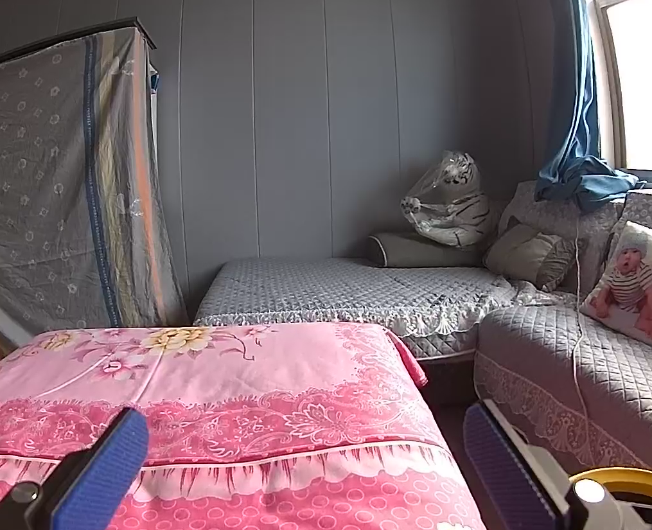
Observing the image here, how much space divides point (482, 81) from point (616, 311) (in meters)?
1.687

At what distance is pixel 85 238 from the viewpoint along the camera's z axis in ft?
4.658

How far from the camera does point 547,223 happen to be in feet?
5.400

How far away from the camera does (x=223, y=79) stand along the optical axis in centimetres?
189.3

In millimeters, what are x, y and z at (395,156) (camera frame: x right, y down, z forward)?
(389, -610, 2135)

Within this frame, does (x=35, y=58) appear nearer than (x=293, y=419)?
No

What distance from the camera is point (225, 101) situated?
1.919m

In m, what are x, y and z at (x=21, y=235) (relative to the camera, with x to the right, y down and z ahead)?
(-1.323, -0.162, 1.351)

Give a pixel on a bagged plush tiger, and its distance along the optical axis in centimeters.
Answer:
(448,209), 197.1 centimeters

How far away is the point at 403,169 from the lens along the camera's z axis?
84.90 inches

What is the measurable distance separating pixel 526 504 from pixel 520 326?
3.705ft

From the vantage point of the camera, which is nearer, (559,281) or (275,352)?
(275,352)

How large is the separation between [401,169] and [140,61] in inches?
57.47

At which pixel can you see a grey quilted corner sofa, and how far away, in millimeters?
(627,376), 687 millimeters

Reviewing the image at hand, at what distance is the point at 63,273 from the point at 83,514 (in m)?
1.722

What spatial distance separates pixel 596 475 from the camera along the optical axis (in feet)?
0.996

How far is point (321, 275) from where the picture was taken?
5.600 feet

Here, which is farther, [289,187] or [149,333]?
[289,187]

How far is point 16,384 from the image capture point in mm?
456
